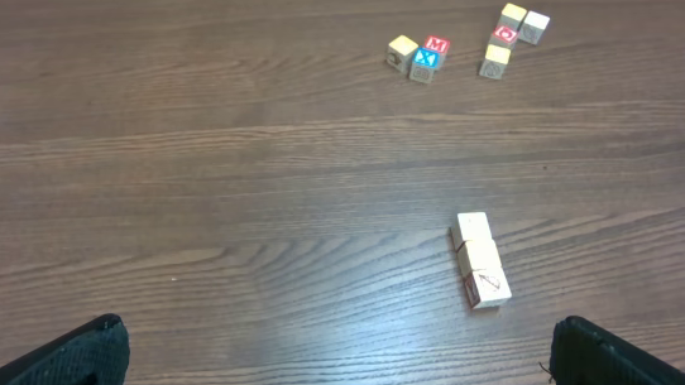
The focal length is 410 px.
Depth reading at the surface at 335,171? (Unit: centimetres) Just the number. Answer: 48.0
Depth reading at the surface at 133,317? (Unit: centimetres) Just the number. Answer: 38.9
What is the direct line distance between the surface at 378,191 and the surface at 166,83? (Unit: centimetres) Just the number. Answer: 31.7
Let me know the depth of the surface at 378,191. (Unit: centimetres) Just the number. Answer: 47.0
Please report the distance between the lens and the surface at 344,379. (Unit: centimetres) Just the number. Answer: 37.1
